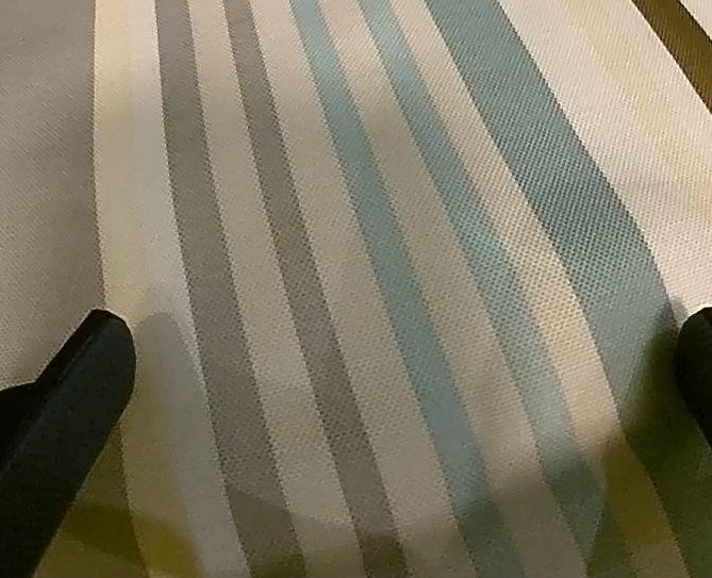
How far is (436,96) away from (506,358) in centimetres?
6.0

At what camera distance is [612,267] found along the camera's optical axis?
117 millimetres

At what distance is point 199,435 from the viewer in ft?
0.368

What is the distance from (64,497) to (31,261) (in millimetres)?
60

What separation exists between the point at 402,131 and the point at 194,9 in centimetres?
6.8

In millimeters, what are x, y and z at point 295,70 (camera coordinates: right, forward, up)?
(-14, 142, 49)

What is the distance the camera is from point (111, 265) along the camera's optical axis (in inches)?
4.97

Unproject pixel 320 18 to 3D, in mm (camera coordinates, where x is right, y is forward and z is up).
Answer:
(-9, 148, 65)

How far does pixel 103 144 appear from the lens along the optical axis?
138 millimetres

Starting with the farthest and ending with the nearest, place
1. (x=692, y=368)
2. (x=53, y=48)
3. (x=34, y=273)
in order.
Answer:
1. (x=53, y=48)
2. (x=34, y=273)
3. (x=692, y=368)

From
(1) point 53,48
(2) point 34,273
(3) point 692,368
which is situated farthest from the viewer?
(1) point 53,48

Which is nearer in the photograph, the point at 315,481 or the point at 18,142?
the point at 315,481

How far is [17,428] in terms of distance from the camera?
8.0 centimetres

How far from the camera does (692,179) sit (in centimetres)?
12.2

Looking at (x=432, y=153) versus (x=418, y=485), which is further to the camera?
(x=432, y=153)

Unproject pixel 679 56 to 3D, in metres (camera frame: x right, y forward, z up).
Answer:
(0.078, 0.136, 0.053)

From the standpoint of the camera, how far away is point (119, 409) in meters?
0.109

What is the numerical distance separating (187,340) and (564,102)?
0.303 ft

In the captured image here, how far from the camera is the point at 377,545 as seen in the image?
10.3cm

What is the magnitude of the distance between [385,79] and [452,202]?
3.5 centimetres

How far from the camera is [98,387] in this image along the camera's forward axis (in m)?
0.100

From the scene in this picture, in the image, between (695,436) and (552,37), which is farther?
(552,37)

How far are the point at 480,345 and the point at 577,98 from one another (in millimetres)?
61
